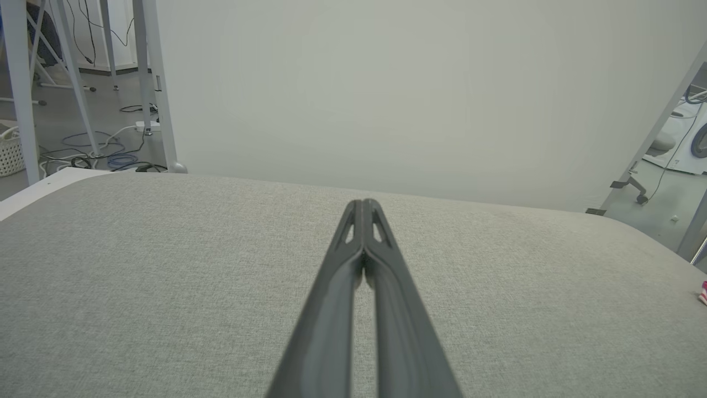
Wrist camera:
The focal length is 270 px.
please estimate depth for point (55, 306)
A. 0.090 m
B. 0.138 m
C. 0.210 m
C. 0.210 m
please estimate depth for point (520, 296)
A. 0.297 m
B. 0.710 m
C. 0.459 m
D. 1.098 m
A. 0.297 m
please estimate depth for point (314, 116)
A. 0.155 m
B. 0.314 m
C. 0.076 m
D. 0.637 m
D. 0.637 m
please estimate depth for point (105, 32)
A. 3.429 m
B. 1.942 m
B. 1.942 m
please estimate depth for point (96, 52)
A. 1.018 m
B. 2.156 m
B. 2.156 m
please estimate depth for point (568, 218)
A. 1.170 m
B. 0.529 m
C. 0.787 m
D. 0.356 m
B. 0.529 m
